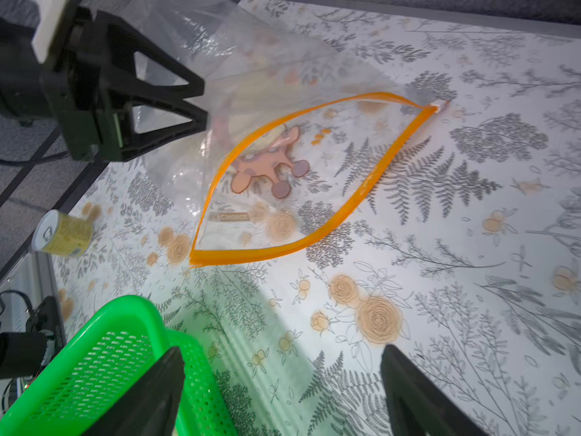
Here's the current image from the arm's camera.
The surface at x=20, y=209 to the surface at x=492, y=338, how far?
Options: 32.8 inches | 75.7 inches | 115.0 inches | 49.8 inches
32.8 inches
The surface at x=330, y=203 is how far from the camera?
Options: 2.7 inches | 5.6 inches | 1.3 inches | 11.7 inches
11.7 inches
checking depth order, the surface at x=16, y=258 or the surface at x=332, y=123 nearer the camera?
Options: the surface at x=332, y=123 | the surface at x=16, y=258
the surface at x=332, y=123
Now find how far the surface at x=330, y=203 is from the surface at x=62, y=111.
Options: 4.5 inches | 6.7 inches | 9.9 inches | 3.0 inches
9.9 inches
Looking at this photo, is the surface at x=492, y=338 or the surface at x=62, y=111 farther from where the picture was taken?
Options: the surface at x=492, y=338 | the surface at x=62, y=111
the surface at x=492, y=338
Q: distance between the surface at x=129, y=108 and the surface at x=16, y=258?
Options: 26.6 inches | 13.1 inches | 6.4 inches
26.6 inches
